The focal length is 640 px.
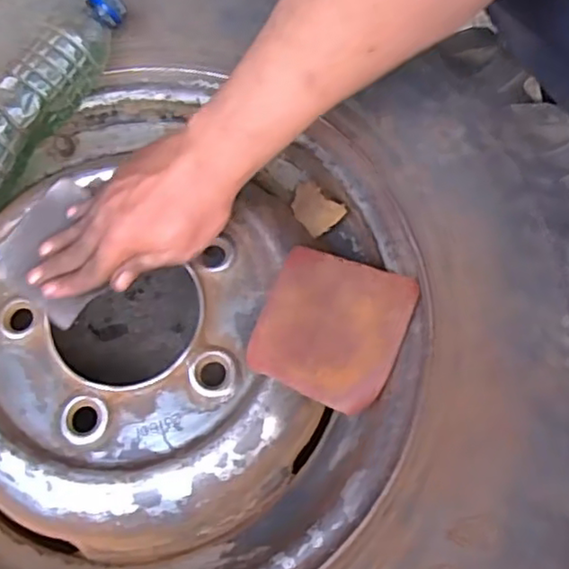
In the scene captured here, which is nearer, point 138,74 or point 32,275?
point 32,275

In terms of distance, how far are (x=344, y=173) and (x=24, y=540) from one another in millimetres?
361

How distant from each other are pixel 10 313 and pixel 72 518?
0.162 meters

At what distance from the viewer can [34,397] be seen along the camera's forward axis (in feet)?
1.509

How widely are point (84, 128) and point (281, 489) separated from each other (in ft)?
1.157

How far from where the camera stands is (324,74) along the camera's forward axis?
370mm

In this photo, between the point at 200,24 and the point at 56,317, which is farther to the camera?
the point at 200,24

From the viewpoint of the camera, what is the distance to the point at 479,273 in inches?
17.70

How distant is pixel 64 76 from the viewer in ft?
1.601

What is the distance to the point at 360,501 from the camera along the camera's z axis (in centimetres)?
42.0

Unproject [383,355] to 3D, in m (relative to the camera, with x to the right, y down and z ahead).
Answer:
(0.068, 0.049, 0.458)

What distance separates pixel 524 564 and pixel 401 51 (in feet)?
0.949

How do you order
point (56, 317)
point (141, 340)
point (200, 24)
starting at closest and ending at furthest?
point (56, 317)
point (200, 24)
point (141, 340)

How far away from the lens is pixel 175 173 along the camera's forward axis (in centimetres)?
43.5

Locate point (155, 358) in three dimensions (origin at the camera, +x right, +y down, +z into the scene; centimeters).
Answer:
(-12.9, 7.3, 63.7)

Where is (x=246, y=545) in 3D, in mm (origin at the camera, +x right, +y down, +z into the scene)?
(-26, 175, 443)

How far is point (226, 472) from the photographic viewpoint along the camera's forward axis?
1.419 feet

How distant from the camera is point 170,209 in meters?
0.442

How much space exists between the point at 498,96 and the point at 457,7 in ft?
0.608

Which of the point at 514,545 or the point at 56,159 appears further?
the point at 56,159

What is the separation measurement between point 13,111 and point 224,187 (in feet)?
0.607

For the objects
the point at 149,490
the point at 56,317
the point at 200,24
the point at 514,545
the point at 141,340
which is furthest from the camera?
the point at 141,340

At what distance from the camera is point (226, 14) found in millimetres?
551
